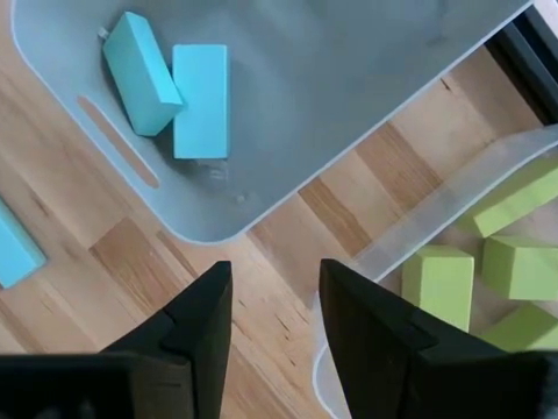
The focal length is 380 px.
Prompt: In image coordinates where y increases downward, which object has the bigger y value: the yellow-green block seen at (440,268) or the light blue rectangular block seen at (199,59)?
Response: The yellow-green block.

Prompt: To open up the sideways distance to the yellow-green block seen at (440,268), should the arm shift left or right as seen by the wrist camera?
Response: Left.

Prompt: In a Ken Burns effect going from the yellow-green block seen at (440,268) to the light blue rectangular block seen at (199,59), does the view drift left or right?
Response: Left.

